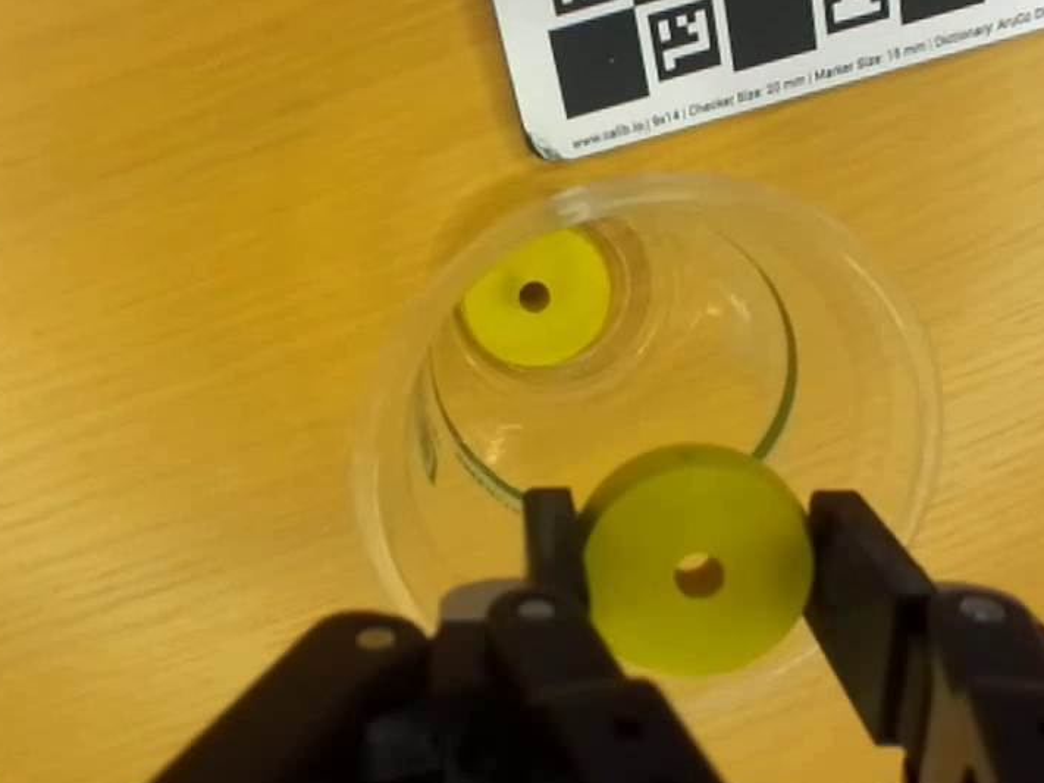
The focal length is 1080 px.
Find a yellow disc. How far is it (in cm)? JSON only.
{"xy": [717, 619], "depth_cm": 16.6}
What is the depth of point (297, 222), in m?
0.258
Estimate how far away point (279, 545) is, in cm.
29.1
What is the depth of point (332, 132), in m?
0.251
